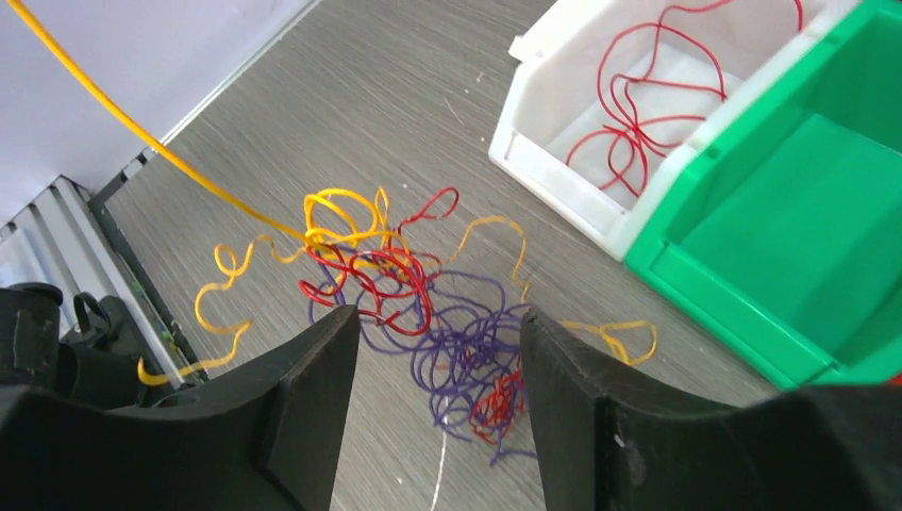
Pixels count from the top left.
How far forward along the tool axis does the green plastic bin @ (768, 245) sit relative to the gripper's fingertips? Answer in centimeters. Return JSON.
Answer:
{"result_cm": 10.3}
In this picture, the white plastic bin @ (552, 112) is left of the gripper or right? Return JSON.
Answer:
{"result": "right"}
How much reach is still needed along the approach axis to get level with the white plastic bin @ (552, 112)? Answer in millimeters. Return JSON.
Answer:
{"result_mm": 209}
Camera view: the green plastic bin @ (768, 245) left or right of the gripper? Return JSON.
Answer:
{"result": "right"}
